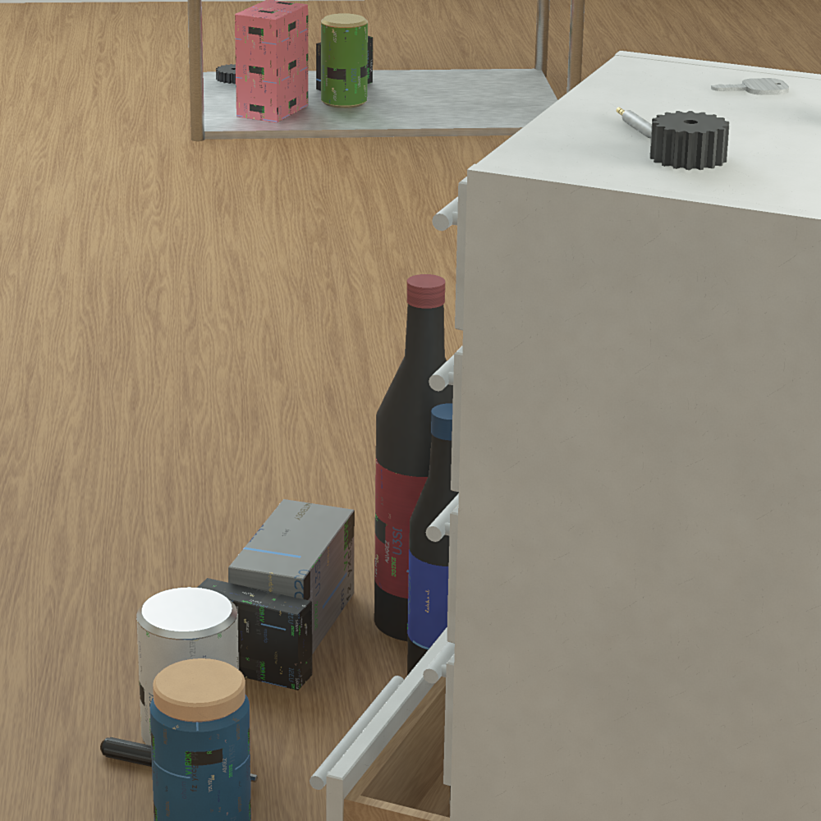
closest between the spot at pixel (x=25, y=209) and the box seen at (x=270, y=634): The box seen at (x=270, y=634).
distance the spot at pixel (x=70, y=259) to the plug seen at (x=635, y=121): 5 ft.
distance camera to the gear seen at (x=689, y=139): 4 ft.
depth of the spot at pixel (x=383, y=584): 6 ft.
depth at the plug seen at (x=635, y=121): 4 ft.
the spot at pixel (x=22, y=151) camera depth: 10 ft.
